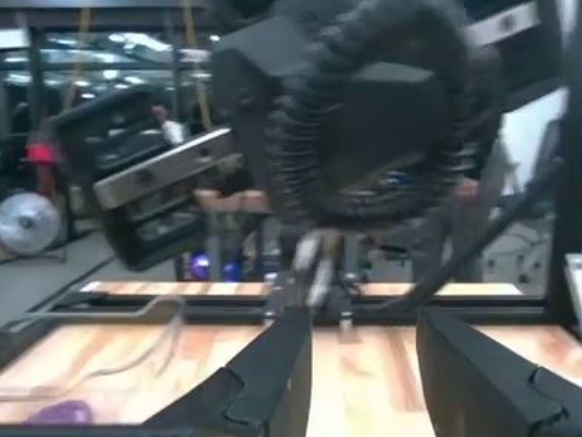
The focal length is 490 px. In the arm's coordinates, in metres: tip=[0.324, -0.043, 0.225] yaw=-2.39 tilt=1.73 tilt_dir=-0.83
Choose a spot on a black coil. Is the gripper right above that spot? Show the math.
Black coil: pixel (407, 14)
Going straight down, the gripper lands at: (368, 330)
Error right in the picture ~ 0.007 m
Error up in the picture ~ -0.008 m (measured parallel to the ground, though from here the point appears above the landing spot)
Picture right, in the arm's axes = (cos(yaw), sin(yaw)) = (cos(-2.39), sin(-2.39)) = (-0.731, -0.683)
Picture up, in the arm's axes = (-sin(yaw), cos(yaw)) = (0.683, -0.731)
Move = error right * picture right + error up * picture up = 0.007 * (-0.731, -0.683) + (-0.008) * (0.683, -0.731) = (-0.011, 0.001) m
New position = tip + move = (0.324, -0.043) + (-0.011, 0.001) = (0.313, -0.042) m
Length of the move = sqrt((-0.011)**2 + 0.001**2) = 0.011 m
Lined up (within 0.02 m)? 0.011 < 0.02, so yes
